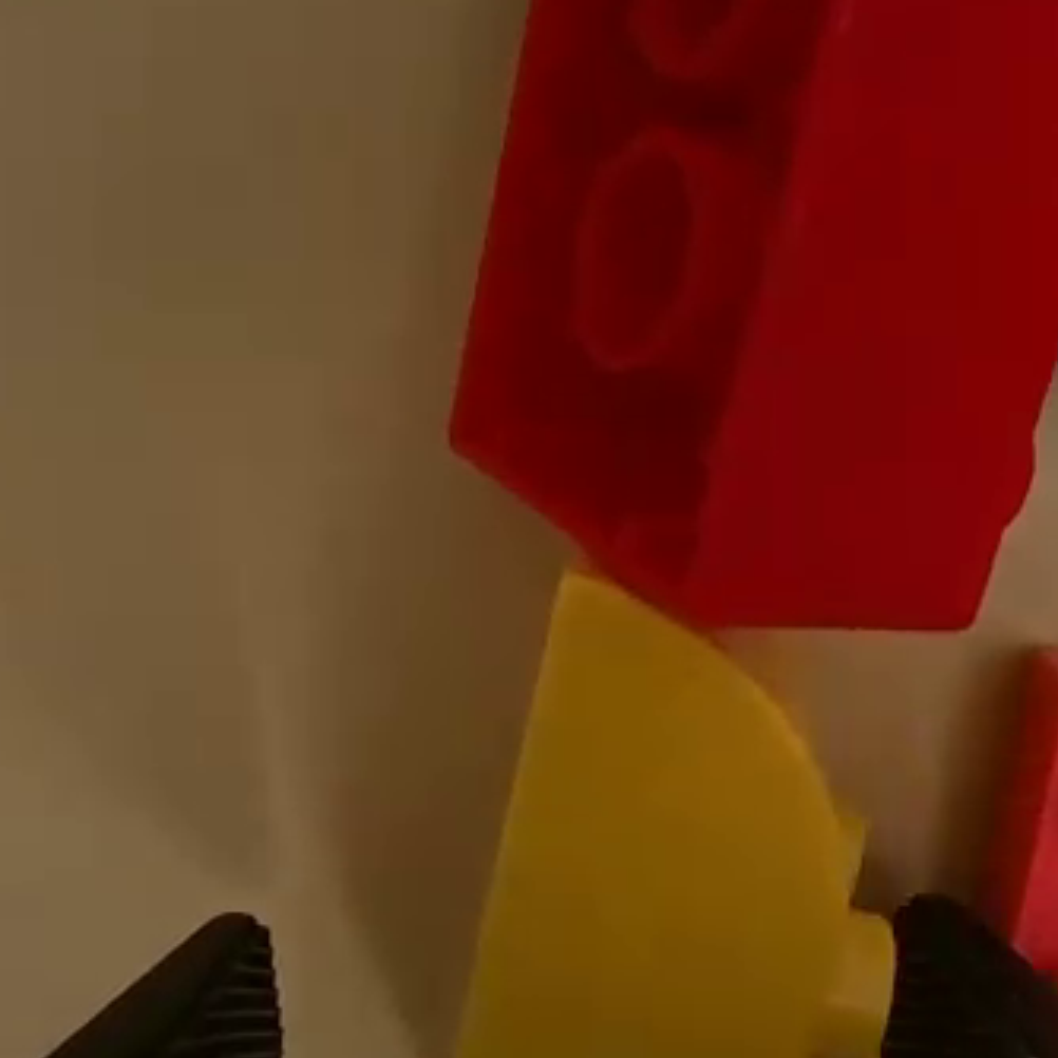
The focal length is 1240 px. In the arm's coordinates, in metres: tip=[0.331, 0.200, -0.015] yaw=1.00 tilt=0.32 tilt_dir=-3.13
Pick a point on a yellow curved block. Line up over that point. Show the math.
Yellow curved block: at (673, 869)
Spot straight below the gripper: (584, 973)
Gap right in the picture ~ 0.008 m
Gap up in the picture ~ 0.017 m
Picture right, in the arm's axes = (cos(yaw), sin(yaw)) = (cos(1.00), sin(1.00)) = (0.540, 0.841)
Picture up, in the arm's axes = (-sin(yaw), cos(yaw)) = (-0.841, 0.540)
Move = gap right * picture right + gap up * picture up = 0.008 * (0.540, 0.841) + 0.017 * (-0.841, 0.540) = (-0.010, 0.016) m
Target = tip + move = (0.331, 0.200) + (-0.010, 0.016) = (0.321, 0.216) m
Distance to move = sqrt((-0.010)**2 + 0.016**2) = 0.019 m
Lined up already (within 0.02 m)? 0.019 < 0.02, so yes
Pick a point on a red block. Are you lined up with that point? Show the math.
Red block: at (844, 14)
Spot straight below the gripper: (584, 973)
Gap right in the picture ~ 0.017 m
Gap up in the picture ~ 0.063 m
Picture right, in the arm's axes = (cos(yaw), sin(yaw)) = (cos(1.00), sin(1.00)) = (0.540, 0.841)
Picture up, in the arm's axes = (-sin(yaw), cos(yaw)) = (-0.841, 0.540)
Move = gap right * picture right + gap up * picture up = 0.017 * (0.540, 0.841) + 0.063 * (-0.841, 0.540) = (-0.044, 0.048) m
Target = tip + move = (0.331, 0.200) + (-0.044, 0.048) = (0.287, 0.248) m
Distance to move = sqrt((-0.044)**2 + 0.048**2) = 0.065 m
Lined up (within 0.02 m)? 0.065 >= 0.02, so no
